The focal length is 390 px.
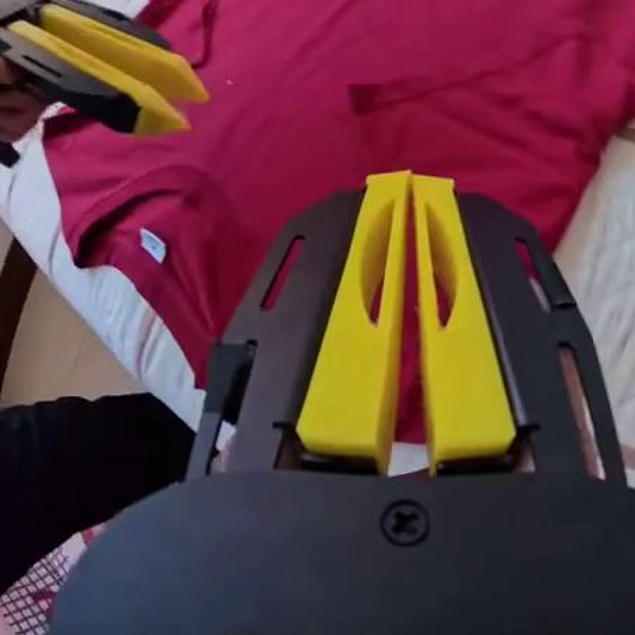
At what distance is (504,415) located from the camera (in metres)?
0.063

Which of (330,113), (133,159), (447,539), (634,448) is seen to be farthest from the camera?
(133,159)

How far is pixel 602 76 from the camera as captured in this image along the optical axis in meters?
0.164

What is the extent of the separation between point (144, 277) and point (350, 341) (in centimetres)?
26.0

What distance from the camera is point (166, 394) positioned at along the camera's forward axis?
29.9 centimetres

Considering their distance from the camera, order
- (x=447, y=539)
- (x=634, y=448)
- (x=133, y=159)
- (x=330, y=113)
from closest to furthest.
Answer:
1. (x=447, y=539)
2. (x=634, y=448)
3. (x=330, y=113)
4. (x=133, y=159)

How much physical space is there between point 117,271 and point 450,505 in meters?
0.334

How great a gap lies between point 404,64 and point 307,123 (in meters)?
0.082

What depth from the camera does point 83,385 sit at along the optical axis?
117.5 centimetres

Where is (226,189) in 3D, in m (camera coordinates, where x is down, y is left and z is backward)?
(-0.088, 0.068, -0.270)

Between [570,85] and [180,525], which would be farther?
[570,85]

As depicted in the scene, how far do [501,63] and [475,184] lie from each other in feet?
0.320

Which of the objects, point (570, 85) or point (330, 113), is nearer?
point (570, 85)

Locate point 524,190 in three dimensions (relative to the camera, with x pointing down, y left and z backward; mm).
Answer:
(-69, -114, -188)

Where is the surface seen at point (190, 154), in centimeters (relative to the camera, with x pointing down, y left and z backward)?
(-12.2, 10.6, -28.9)

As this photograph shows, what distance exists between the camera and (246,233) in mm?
259

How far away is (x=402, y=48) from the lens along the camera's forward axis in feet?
0.764

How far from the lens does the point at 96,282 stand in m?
0.333

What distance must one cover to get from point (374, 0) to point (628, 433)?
36.4 centimetres

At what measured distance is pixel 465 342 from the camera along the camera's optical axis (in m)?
0.073

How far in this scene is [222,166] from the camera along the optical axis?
0.900 feet

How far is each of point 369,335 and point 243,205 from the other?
0.692ft
